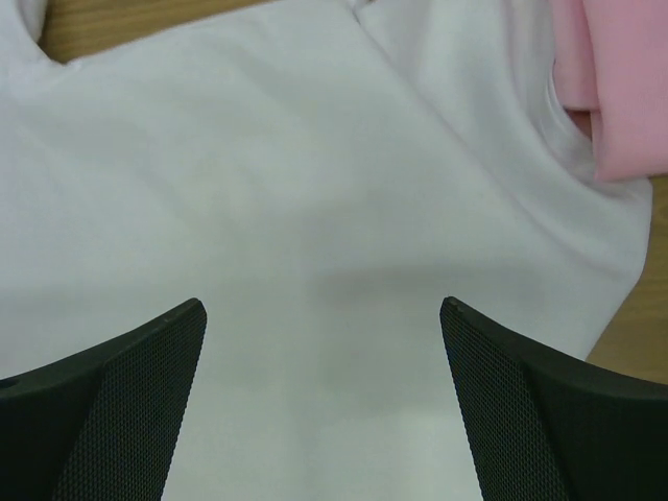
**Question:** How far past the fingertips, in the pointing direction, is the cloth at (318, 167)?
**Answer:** 115 millimetres

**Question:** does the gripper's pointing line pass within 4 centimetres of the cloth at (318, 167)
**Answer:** Yes

